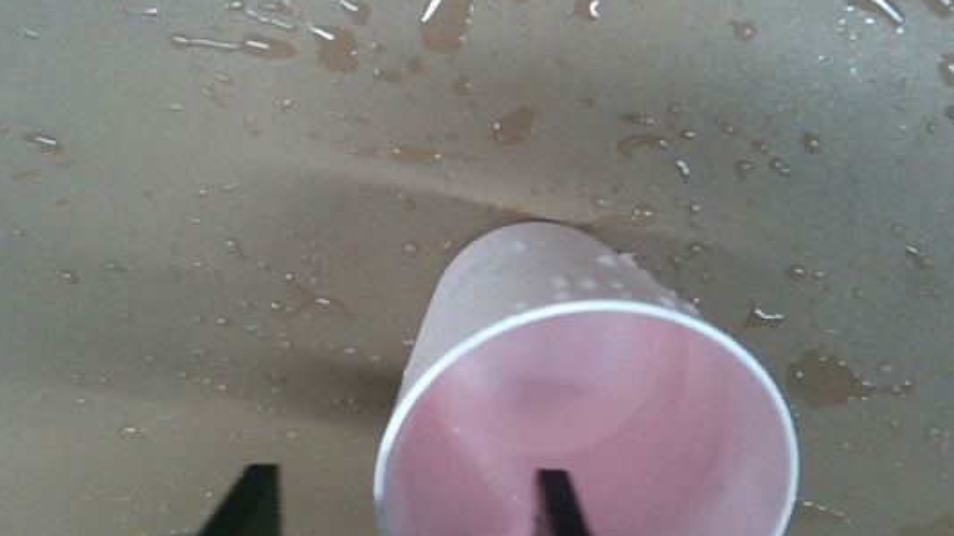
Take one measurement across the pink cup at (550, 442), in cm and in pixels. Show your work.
Real size: about 7.4 cm
Endpoints: (402, 388), (784, 528)
Apparent size = sqrt((784 - 402)^2 + (528 - 388)^2) = 407 px
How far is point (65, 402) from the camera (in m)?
0.214
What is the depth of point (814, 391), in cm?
21.6
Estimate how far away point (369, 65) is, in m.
0.181
